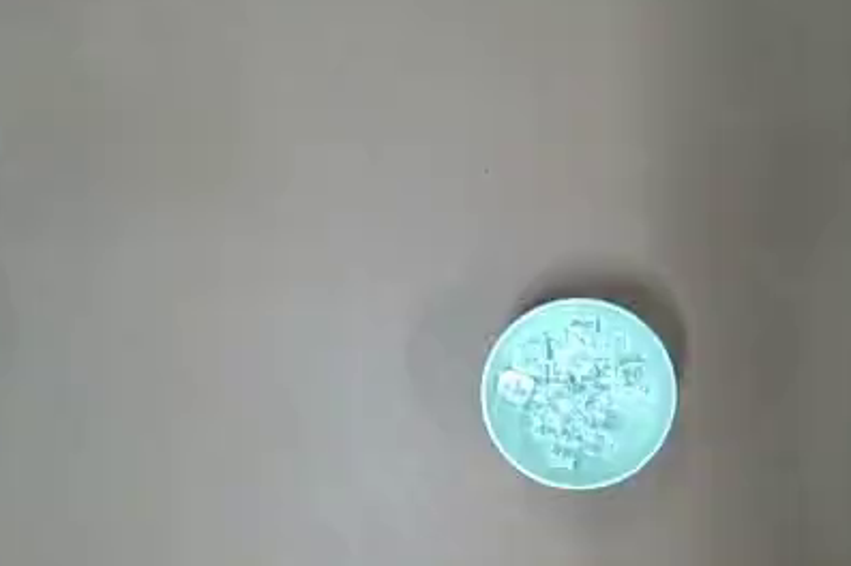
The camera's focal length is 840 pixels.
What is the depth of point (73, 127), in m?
0.61
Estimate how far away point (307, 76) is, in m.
0.60
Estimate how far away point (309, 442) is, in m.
0.64
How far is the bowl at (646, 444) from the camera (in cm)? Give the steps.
Physical size ≈ 13.8 cm
Opposite edges: (481, 394), (678, 394)
Size in the image = 678 - 481 = 197 px
Distance from the camera = focal length · physical size / size in the image = 840 · 13.8 / 197 = 58.8 cm
